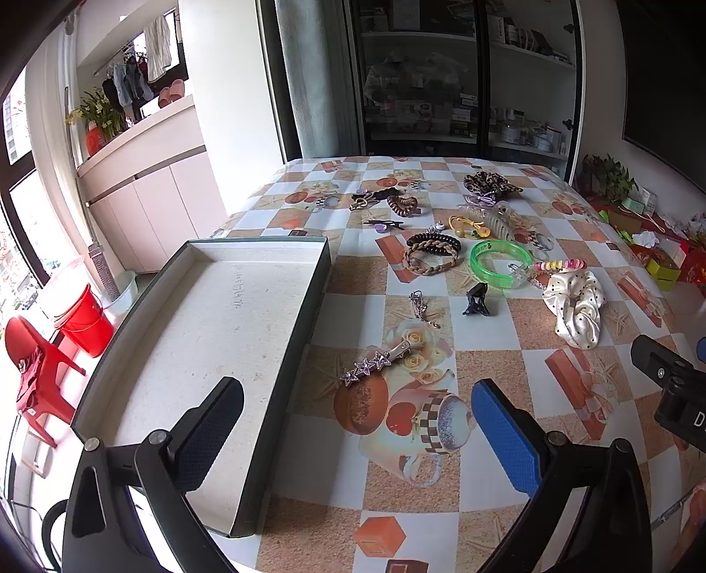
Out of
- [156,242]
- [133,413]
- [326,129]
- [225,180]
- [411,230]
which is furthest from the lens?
[156,242]

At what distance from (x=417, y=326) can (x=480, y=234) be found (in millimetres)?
179

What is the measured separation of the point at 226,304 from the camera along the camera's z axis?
0.277 metres

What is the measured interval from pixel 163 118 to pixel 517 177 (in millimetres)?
1186

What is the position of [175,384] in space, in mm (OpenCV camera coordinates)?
(-171, 78, 208)

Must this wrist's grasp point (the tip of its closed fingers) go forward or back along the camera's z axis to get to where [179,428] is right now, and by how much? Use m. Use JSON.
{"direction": "back", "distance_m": 0.064}

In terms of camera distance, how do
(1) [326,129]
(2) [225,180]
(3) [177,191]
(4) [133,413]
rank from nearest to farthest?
1. (4) [133,413]
2. (1) [326,129]
3. (2) [225,180]
4. (3) [177,191]

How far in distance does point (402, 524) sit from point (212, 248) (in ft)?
1.223

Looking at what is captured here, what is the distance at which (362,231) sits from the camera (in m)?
0.371

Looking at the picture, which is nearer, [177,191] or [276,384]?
[276,384]

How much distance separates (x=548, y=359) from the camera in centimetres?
19.9

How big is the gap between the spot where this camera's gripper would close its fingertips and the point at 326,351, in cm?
10.9

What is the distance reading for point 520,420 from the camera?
7.2 cm

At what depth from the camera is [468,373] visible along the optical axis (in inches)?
8.07

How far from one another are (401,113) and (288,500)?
1168mm

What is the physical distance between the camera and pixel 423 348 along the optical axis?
0.228m

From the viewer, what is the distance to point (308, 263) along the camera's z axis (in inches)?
12.48

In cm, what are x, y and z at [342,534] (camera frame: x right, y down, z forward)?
(-0.9, 15.0, 12.7)

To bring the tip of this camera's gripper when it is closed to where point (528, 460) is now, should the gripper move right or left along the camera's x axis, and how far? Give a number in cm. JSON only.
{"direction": "right", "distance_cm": 5.0}

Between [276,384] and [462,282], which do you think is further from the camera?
[462,282]

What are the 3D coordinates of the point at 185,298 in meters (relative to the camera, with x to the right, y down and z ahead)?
(-0.213, -0.004, 0.290)

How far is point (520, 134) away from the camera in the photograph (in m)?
0.825

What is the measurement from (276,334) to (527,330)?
0.795 feet

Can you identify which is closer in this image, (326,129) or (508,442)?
(508,442)

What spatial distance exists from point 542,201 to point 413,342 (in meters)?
0.426

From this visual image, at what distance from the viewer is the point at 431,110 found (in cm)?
85.2

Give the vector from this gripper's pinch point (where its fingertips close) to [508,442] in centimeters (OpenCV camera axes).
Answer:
(5.1, 1.2, -5.9)
